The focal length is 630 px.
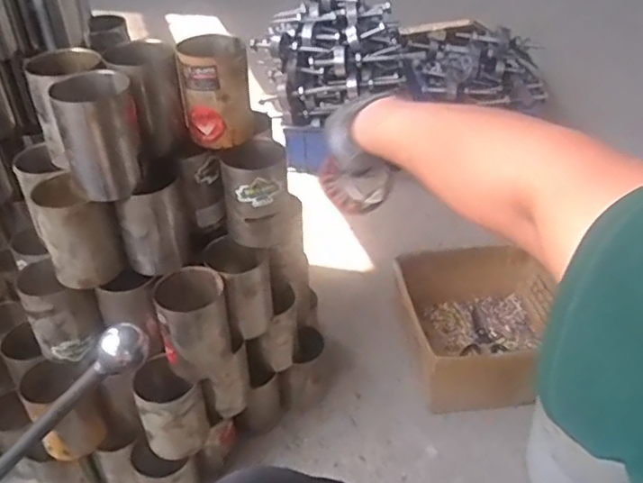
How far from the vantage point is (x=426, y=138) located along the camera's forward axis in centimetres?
51.5

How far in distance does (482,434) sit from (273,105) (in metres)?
1.070

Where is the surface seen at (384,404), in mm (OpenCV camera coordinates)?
(117, 300, 1159)

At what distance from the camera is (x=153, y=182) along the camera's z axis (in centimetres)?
81.0

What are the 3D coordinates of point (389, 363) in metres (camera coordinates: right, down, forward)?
(0.132, 0.237, 1.218)

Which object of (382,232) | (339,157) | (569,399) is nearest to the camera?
(569,399)

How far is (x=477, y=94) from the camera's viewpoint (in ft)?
5.739

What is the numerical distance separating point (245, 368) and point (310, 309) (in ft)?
0.720

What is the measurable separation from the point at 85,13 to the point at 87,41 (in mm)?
55

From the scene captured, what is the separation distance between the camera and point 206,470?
982 mm

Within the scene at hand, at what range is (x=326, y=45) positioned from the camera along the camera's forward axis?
5.182 feet

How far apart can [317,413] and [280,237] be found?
350 millimetres

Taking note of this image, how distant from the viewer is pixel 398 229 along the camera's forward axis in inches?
55.45

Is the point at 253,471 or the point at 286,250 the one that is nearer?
the point at 253,471

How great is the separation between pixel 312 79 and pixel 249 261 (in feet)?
2.712

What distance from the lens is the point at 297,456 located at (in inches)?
41.55

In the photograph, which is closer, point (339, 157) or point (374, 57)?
point (339, 157)

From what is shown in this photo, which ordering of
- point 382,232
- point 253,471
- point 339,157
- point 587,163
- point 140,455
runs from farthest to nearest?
point 382,232, point 140,455, point 339,157, point 253,471, point 587,163

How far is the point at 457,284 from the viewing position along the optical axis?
131.2 cm

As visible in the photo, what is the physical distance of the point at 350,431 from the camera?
3.633 ft

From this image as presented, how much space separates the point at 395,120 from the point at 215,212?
0.427 meters

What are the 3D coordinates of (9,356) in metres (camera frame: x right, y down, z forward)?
(-0.455, 0.167, 0.916)

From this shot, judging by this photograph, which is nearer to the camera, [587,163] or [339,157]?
[587,163]
